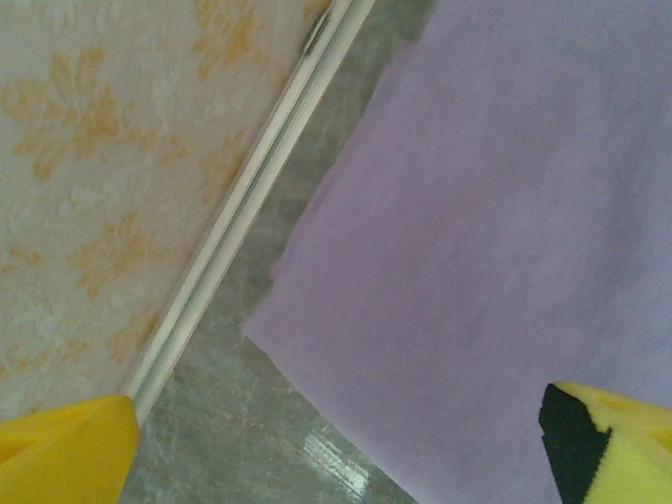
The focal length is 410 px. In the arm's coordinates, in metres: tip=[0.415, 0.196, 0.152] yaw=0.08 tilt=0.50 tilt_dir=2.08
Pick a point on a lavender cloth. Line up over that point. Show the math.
Lavender cloth: pixel (477, 259)
Going straight down, the gripper lands at: (394, 316)
Error right in the picture ~ 0.044 m
Error up in the picture ~ 0.031 m
Picture right, in the arm's axes = (cos(yaw), sin(yaw)) = (cos(0.08), sin(0.08)) = (0.997, 0.080)
Picture up, in the arm's axes = (-sin(yaw), cos(yaw)) = (-0.080, 0.997)
Move = error right * picture right + error up * picture up = 0.044 * (0.997, 0.080) + 0.031 * (-0.080, 0.997) = (0.041, 0.034) m
Target = tip + move = (0.415, 0.196) + (0.041, 0.034) = (0.456, 0.230) m
Distance to move = sqrt(0.041**2 + 0.034**2) = 0.053 m
Lined up to begin with (within 0.02 m)? 0.053 >= 0.02, so no
